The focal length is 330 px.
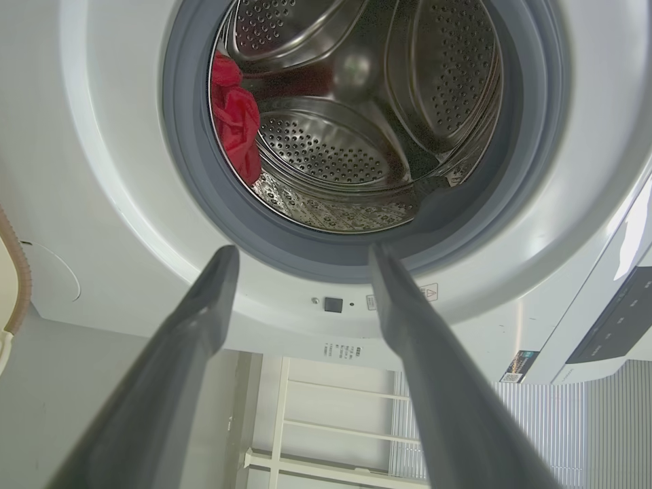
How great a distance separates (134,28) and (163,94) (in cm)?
5.5

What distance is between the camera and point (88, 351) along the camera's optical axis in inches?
25.05

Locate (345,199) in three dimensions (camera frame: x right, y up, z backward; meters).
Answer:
(0.043, 0.102, -0.759)

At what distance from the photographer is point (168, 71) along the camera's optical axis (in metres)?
0.282

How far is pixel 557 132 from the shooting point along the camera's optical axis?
282mm

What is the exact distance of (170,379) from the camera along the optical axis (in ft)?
0.230

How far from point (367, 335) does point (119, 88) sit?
0.380 metres

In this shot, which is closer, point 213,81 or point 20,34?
point 20,34

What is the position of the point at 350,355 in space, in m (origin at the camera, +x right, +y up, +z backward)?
(0.031, -0.147, -0.451)

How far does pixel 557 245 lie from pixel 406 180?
423 mm

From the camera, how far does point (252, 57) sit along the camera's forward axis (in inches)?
24.39

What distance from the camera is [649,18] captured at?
0.734 feet

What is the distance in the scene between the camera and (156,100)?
30.0 centimetres

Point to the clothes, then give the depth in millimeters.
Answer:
[236, 129], 460 millimeters

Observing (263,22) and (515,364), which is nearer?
(515,364)

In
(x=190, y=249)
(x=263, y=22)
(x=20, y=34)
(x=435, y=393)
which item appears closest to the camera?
(x=435, y=393)

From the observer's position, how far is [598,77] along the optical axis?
0.834ft

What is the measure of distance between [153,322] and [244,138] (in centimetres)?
28.9
